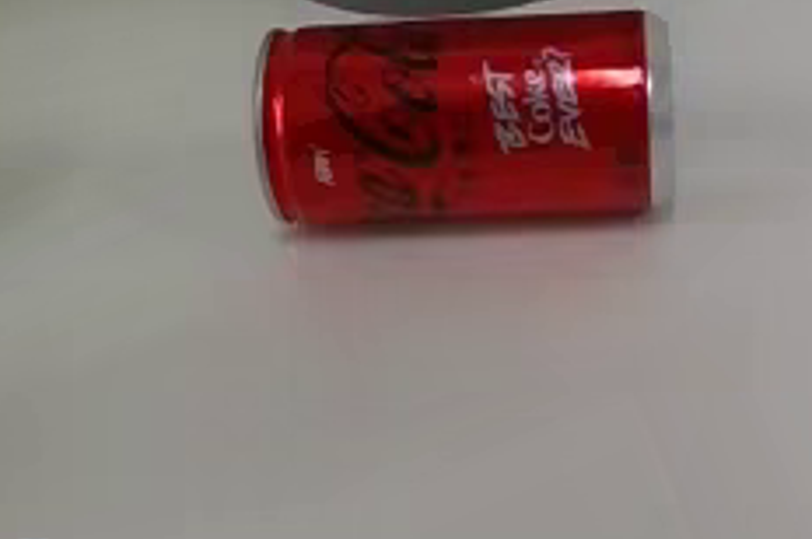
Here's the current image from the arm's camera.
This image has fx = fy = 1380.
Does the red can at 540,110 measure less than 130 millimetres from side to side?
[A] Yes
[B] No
[A] Yes
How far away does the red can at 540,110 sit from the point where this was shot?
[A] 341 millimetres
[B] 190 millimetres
[A] 341 millimetres
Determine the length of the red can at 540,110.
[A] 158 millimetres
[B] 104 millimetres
[B] 104 millimetres
